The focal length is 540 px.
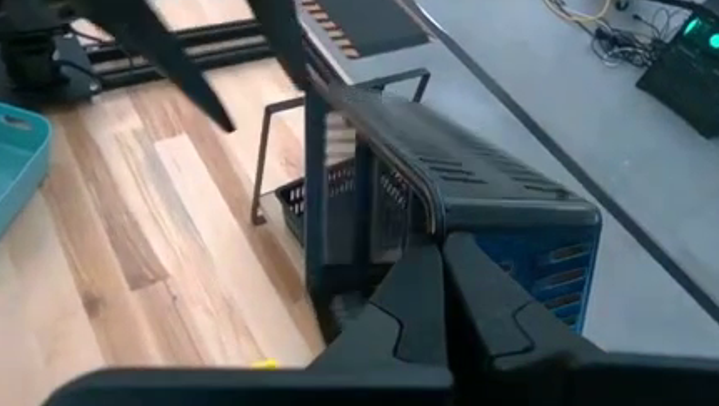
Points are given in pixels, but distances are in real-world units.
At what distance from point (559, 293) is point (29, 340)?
1.744 feet

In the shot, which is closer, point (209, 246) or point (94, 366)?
point (94, 366)

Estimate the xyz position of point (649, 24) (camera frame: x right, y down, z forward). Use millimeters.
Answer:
(1760, -1081, 3131)

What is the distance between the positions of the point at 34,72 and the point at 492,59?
2.248m

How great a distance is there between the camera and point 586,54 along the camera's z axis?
280.7 cm

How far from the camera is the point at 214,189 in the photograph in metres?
0.660

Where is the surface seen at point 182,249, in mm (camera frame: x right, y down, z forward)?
(-194, 50, 602)

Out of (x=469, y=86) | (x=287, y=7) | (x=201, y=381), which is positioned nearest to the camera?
(x=201, y=381)

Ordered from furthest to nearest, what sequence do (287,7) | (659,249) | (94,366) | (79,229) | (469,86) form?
1. (469,86)
2. (659,249)
3. (79,229)
4. (94,366)
5. (287,7)

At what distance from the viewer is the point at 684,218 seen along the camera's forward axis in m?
2.190

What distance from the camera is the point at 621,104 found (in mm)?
2598

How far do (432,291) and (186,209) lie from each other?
0.593m

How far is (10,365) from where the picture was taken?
497mm

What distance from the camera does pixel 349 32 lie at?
238.9cm

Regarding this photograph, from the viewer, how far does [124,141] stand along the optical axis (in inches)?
26.39

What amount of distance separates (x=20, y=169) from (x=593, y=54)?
9.409ft

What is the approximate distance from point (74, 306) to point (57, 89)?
28.7 cm

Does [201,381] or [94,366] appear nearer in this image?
[201,381]

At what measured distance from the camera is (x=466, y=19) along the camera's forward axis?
8.956 ft

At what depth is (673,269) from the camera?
6.540 ft

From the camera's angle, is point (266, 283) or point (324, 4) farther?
point (324, 4)

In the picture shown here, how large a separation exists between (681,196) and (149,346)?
2.361 meters

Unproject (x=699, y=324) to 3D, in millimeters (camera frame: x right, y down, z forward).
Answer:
(1189, 425, 1863)
